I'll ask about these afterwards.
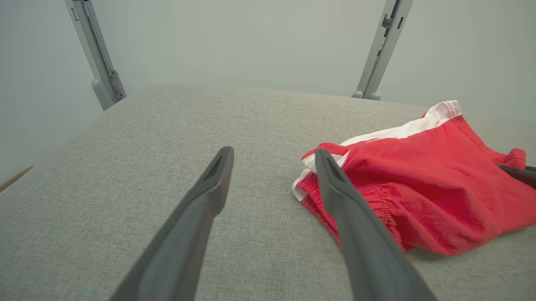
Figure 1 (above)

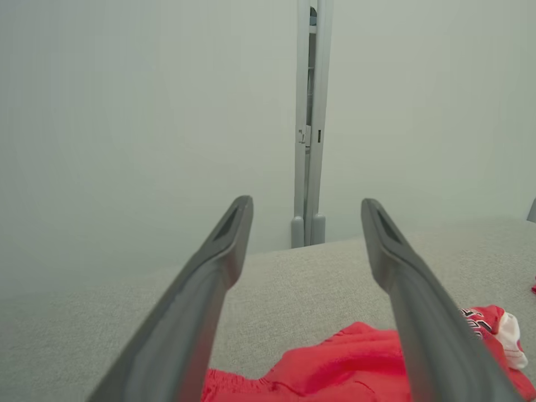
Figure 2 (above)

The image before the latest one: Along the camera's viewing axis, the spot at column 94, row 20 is 687 millimetres out.
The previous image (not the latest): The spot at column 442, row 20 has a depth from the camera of 619 millimetres.
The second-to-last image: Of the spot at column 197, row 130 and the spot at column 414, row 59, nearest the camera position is the spot at column 197, row 130.
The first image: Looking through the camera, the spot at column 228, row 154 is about 97 millimetres away.
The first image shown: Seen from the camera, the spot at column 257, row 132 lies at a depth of 295 millimetres.
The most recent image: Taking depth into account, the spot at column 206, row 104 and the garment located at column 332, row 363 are 606 millimetres apart.
